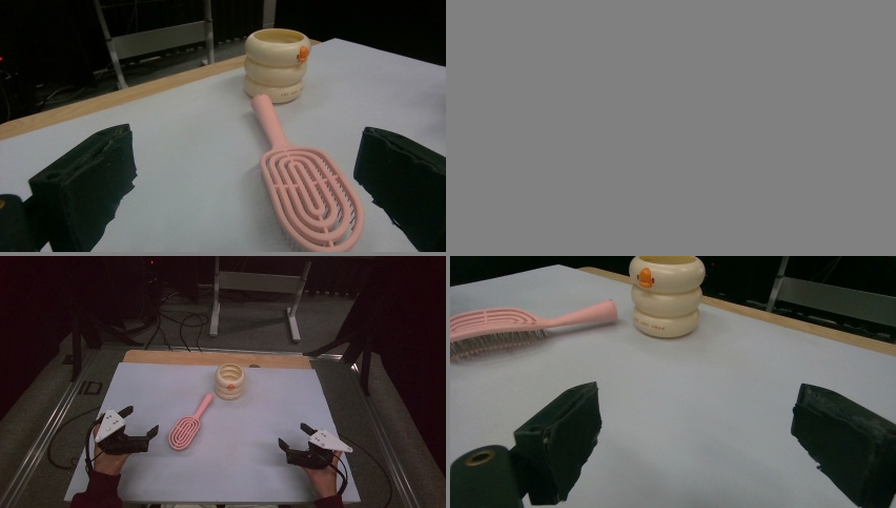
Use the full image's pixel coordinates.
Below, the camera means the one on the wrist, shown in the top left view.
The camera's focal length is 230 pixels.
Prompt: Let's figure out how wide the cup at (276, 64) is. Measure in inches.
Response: 3.8 inches

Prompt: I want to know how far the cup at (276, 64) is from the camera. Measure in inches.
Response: 13.3 inches

